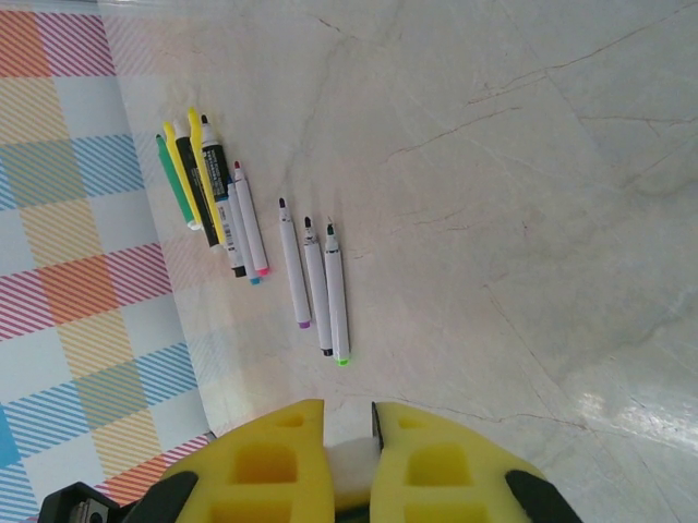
Give me the depth of the point at (577, 245). Give it in inches. Round it. Just the number.
5

What's the depth of the point at (604, 134) in this frame, in inches? Round it. Just the number.
5

Where along the depth axis is the point at (189, 311), counting from the camera, in inches? Round it. Just the number.
24

Find out if the point at (381, 48) is farther than 3 inches from the camera
Yep

Does the camera see the point at (271, 112) at a greater distance than the point at (350, 484)?
Yep

